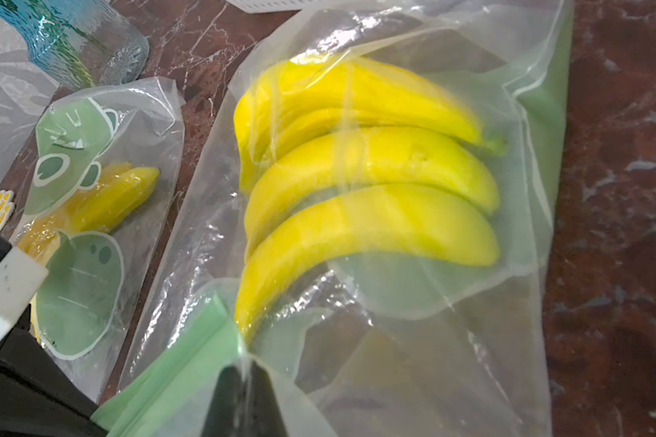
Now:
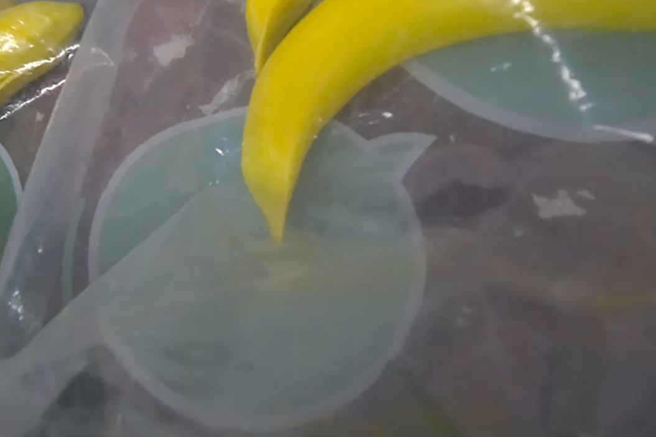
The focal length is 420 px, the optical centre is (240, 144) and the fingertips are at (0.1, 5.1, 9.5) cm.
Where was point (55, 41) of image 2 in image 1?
[142, 190]
